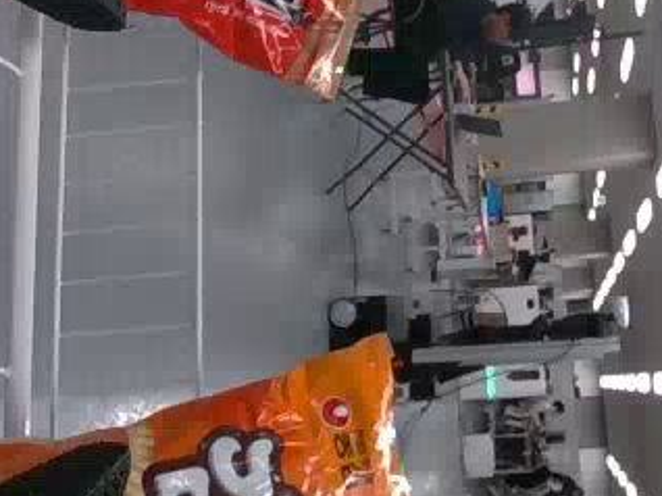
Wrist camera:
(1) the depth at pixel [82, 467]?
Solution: 15.2 cm.
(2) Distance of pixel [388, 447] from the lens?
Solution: 37.3 cm.
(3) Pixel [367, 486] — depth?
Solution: 36.6 cm.
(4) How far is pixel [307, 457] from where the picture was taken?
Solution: 36.0 cm.
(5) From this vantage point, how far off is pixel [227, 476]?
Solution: 35.1 cm.
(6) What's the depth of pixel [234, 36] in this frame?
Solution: 41.3 cm.
